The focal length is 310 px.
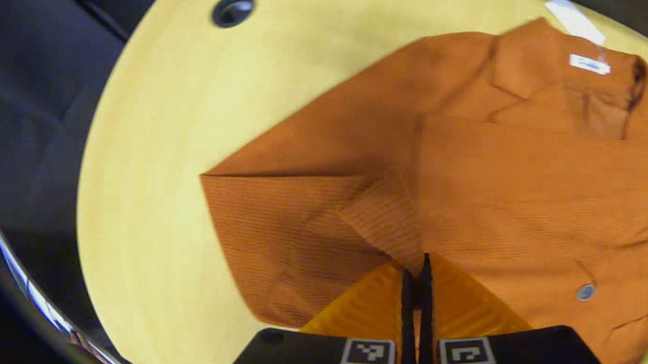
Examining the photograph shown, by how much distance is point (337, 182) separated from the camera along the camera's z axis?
21.7 cm

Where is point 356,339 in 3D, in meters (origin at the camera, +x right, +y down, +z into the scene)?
(0.005, 0.054, 0.079)

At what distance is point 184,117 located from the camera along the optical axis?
263mm

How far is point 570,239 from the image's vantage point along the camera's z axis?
0.19m

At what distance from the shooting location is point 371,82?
0.23 meters

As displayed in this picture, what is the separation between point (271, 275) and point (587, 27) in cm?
43.1

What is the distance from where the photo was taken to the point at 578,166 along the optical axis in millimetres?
189

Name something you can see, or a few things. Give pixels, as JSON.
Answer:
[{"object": "table", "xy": [157, 165]}]

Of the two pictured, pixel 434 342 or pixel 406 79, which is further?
pixel 406 79

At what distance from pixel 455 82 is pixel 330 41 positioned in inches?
4.62

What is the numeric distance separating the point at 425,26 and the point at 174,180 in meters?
0.28

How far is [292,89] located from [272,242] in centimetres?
14.1

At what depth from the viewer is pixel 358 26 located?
0.23 metres

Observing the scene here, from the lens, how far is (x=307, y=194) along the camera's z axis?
8.77 inches

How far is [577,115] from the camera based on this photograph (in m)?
0.20

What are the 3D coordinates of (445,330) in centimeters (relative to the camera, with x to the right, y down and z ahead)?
(3.4, 5.8, 8.4)
